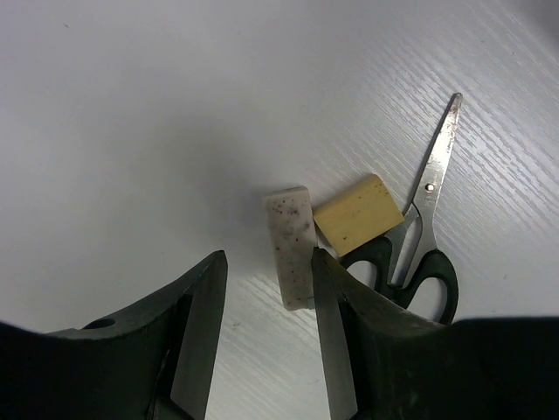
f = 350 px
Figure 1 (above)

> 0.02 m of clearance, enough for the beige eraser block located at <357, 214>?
No
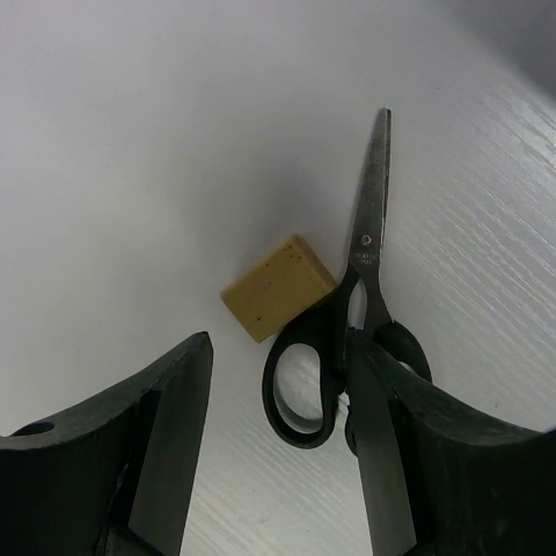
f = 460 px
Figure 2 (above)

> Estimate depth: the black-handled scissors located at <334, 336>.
Around 0.152 m
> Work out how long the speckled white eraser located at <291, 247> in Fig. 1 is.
Around 0.055 m
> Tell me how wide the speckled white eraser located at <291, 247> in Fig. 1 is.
Around 0.019 m
